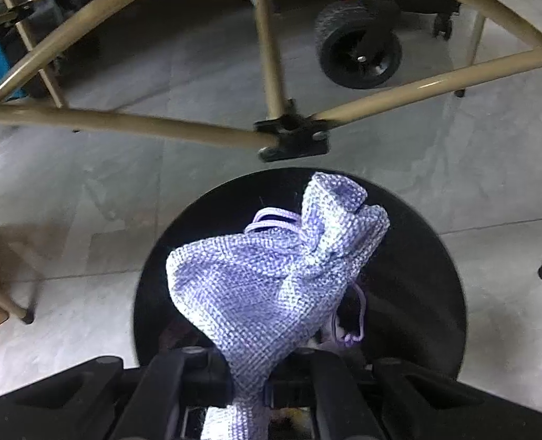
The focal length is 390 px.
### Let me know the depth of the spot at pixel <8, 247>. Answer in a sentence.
Seen from the camera, the spot at pixel <8, 247> lies at a depth of 0.604 m.

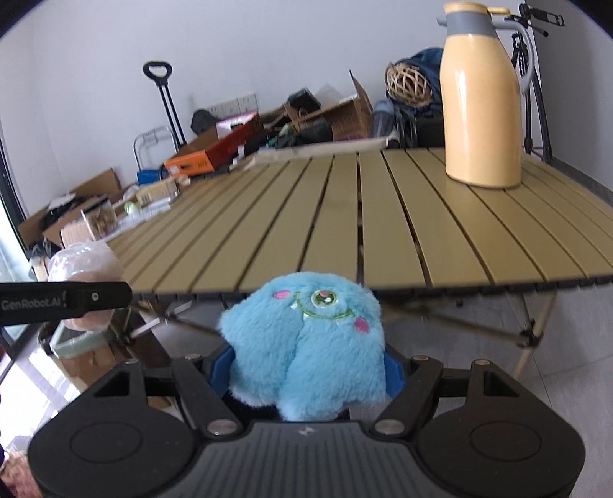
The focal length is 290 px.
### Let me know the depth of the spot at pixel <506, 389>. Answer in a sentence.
Seen from the camera, the spot at pixel <506, 389> lies at a depth of 0.066 m.

